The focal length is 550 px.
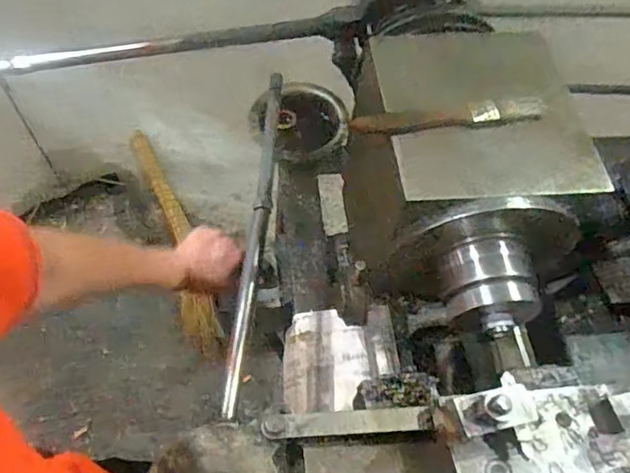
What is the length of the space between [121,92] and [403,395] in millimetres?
1627

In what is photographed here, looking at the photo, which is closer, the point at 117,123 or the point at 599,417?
the point at 599,417

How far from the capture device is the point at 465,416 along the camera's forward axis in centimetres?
38.1

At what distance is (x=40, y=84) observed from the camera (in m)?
1.767

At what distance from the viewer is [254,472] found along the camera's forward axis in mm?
413

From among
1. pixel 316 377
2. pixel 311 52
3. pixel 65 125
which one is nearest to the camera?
pixel 316 377

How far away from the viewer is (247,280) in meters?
0.503

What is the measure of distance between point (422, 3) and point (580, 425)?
17.22 inches

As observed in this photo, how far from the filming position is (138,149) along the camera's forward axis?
1.650 m

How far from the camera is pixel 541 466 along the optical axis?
40.9 centimetres

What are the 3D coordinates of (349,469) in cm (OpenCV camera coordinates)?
(2.6, 18.3, 43.3)

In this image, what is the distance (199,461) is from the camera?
412mm

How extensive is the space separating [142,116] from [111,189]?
0.409 meters

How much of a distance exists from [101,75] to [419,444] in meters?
1.676

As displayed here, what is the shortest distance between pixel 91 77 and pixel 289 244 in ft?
4.368

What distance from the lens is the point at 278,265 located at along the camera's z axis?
743 millimetres

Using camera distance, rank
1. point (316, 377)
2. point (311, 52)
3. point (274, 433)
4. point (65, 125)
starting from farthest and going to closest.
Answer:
point (65, 125) → point (311, 52) → point (316, 377) → point (274, 433)

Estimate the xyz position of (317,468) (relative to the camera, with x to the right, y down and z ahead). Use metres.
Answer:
(0.001, 0.182, 0.431)

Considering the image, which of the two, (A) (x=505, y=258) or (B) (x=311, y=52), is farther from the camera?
(B) (x=311, y=52)

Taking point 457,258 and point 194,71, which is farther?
point 194,71

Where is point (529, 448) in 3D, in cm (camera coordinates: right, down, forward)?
(15.6, 15.4, 41.3)

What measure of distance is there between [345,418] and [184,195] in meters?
1.291

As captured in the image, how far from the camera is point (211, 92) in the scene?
1.734m
